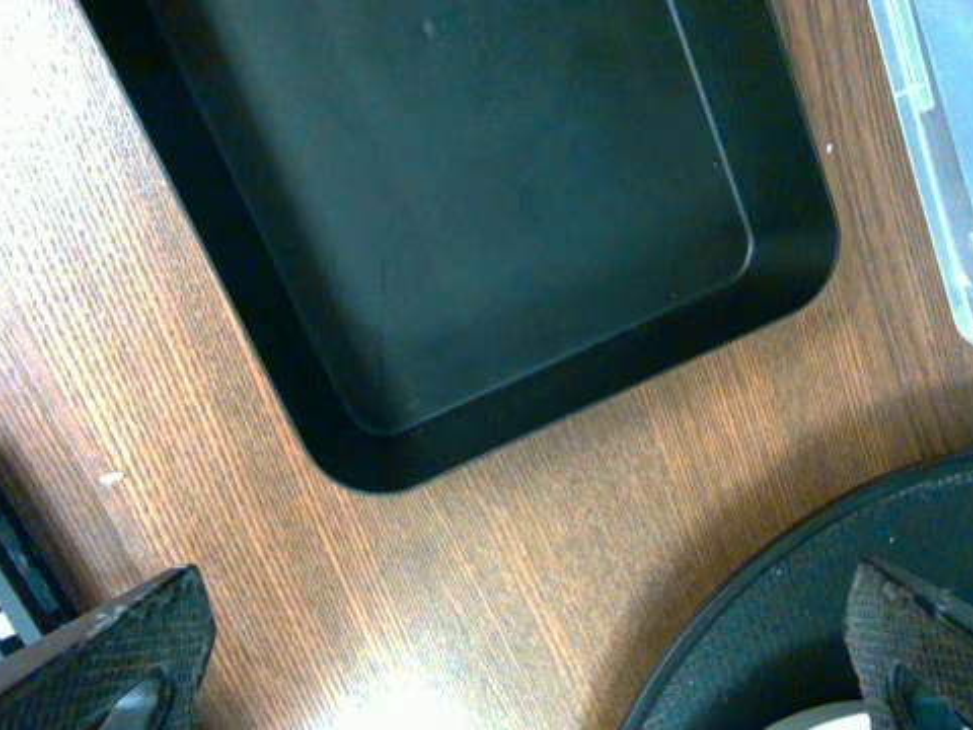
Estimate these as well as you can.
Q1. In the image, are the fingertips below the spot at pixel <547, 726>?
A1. no

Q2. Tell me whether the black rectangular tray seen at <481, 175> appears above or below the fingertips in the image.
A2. above

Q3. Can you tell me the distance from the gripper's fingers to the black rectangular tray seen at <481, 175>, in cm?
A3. 17.5

